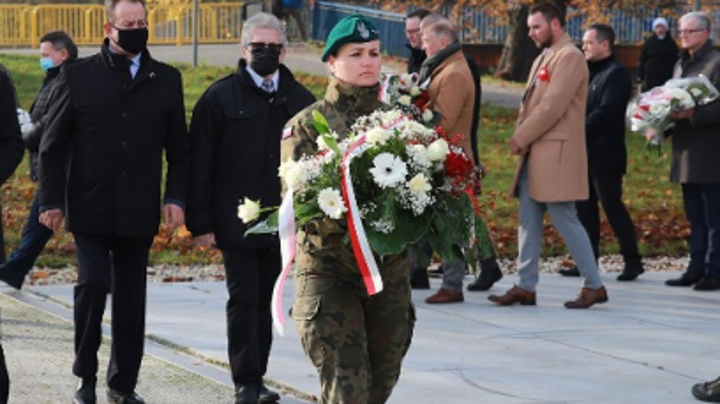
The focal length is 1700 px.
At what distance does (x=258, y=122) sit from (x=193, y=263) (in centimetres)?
576

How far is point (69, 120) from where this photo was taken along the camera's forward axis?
26.6 ft

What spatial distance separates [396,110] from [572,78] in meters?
5.29

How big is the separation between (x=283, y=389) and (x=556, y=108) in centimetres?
340

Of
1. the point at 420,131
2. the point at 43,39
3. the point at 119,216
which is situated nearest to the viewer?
the point at 420,131

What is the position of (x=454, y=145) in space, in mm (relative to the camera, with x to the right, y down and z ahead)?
(341, -204, 6176)

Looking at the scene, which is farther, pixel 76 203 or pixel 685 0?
pixel 685 0

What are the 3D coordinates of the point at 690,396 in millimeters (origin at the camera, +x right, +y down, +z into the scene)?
(1652, 970, 8623)

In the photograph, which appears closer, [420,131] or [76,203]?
[420,131]

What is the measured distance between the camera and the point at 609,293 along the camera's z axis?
12.3 m

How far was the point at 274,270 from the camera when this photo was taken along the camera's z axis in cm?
835

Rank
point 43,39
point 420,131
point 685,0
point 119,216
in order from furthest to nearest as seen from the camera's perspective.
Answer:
point 685,0, point 43,39, point 119,216, point 420,131

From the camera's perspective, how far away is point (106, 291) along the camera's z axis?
323 inches

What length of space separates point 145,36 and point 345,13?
3270cm

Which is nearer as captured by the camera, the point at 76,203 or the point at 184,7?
the point at 76,203

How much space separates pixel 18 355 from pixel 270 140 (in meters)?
2.33

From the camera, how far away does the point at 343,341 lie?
19.8 ft

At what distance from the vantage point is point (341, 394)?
236 inches

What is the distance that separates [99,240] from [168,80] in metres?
0.85

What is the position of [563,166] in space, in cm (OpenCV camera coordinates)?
(133, -23, 1123)

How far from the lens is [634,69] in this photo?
1490 inches

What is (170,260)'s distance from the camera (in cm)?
1381

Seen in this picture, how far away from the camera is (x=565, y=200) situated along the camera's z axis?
441 inches
